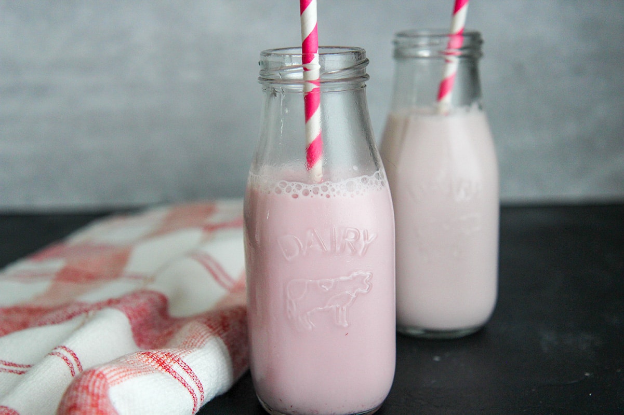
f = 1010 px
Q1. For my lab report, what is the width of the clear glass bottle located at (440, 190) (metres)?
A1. Around 0.049 m

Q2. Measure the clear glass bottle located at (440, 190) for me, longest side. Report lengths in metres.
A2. Around 0.142 m

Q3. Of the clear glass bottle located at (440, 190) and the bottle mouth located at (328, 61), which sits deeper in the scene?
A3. The clear glass bottle

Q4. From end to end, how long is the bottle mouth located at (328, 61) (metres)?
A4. Around 0.042 m

